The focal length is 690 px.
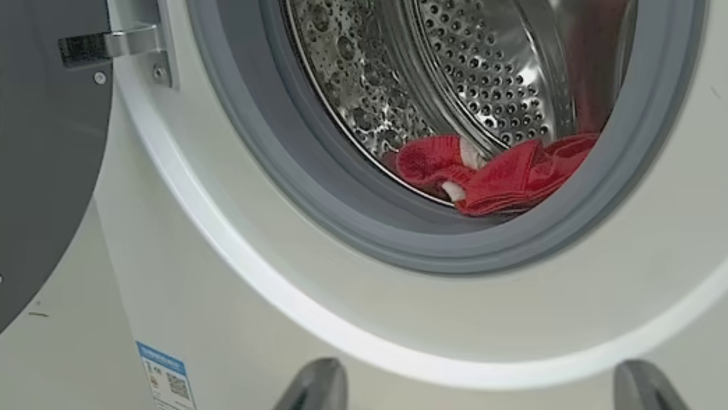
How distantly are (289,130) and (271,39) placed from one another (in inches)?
2.59

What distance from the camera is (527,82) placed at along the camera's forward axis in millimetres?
714

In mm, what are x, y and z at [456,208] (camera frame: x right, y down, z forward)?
(64, 3, 468)

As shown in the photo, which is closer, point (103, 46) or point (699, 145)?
point (699, 145)

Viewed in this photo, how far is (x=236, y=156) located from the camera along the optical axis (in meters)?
0.497

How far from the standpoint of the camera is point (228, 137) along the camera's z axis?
495 millimetres

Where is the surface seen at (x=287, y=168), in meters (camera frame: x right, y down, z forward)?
(-0.048, -0.023, 0.473)

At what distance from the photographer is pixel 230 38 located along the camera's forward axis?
0.464 metres

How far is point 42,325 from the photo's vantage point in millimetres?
902

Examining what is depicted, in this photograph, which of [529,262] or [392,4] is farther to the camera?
[392,4]

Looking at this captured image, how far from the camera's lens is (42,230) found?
1.488 feet

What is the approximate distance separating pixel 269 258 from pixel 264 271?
10 mm

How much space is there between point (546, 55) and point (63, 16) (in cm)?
44.1

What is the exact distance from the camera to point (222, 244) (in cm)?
51.8

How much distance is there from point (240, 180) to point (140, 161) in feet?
0.256

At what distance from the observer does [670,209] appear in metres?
0.330

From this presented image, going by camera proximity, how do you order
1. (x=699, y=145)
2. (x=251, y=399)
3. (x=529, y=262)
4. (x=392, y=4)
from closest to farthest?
1. (x=699, y=145)
2. (x=529, y=262)
3. (x=251, y=399)
4. (x=392, y=4)

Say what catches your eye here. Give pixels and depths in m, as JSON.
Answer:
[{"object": "steel drum", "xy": [469, 25], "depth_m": 0.723}]
